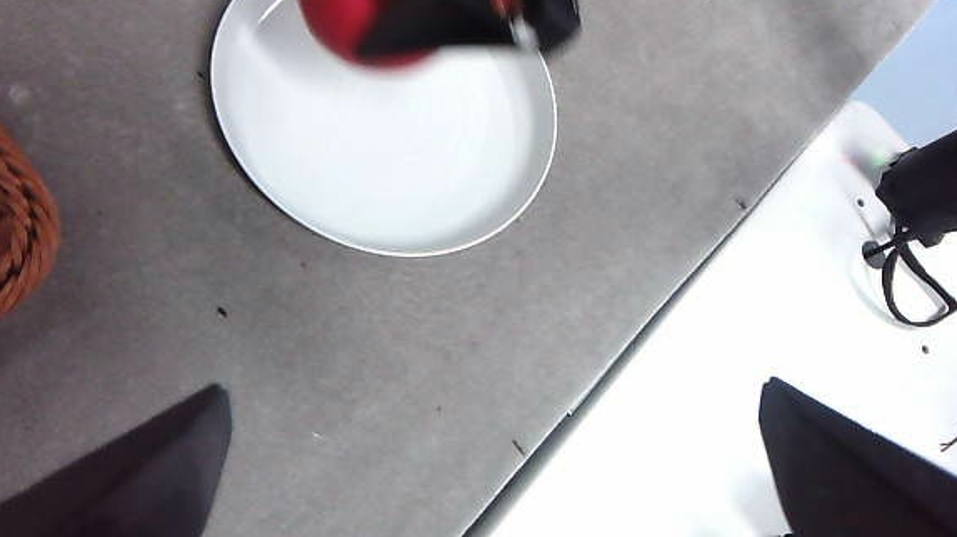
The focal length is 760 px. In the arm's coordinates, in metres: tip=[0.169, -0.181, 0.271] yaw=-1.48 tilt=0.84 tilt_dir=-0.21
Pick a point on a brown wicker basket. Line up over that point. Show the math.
Brown wicker basket: at (5, 217)
Going straight down, the gripper lands at: (322, 511)
Offset right in the image ~ -0.131 m
Offset up in the image ~ 0.093 m
Image right, in the arm's axes = (cos(yaw), sin(yaw)) = (cos(-1.48), sin(-1.48)) = (0.091, -0.996)
Image up, in the arm's axes = (-sin(yaw), cos(yaw)) = (0.996, 0.091)
Move = offset right * image right + offset up * image up = -0.131 * (0.091, -0.996) + 0.093 * (0.996, 0.091) = (0.081, 0.139) m
New position = tip + move = (0.169, -0.181) + (0.081, 0.139) = (0.250, -0.042) m
Distance to move = sqrt(0.081**2 + 0.139**2) = 0.161 m
Already lined up (within 0.02 m)? 0.161 >= 0.02, so no
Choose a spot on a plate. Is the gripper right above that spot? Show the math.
Plate: at (415, 160)
Going straight down, the gripper lands at: (322, 511)
Offset right in the image ~ 0.031 m
Offset up in the image ~ 0.176 m
Image right, in the arm's axes = (cos(yaw), sin(yaw)) = (cos(-1.48), sin(-1.48)) = (0.091, -0.996)
Image up, in the arm's axes = (-sin(yaw), cos(yaw)) = (0.996, 0.091)
Move = offset right * image right + offset up * image up = 0.031 * (0.091, -0.996) + 0.176 * (0.996, 0.091) = (0.178, -0.015) m
New position = tip + move = (0.169, -0.181) + (0.178, -0.015) = (0.347, -0.196) m
Distance to move = sqrt(0.178**2 + (-0.015)**2) = 0.179 m
Lined up (within 0.02 m)? 0.179 >= 0.02, so no
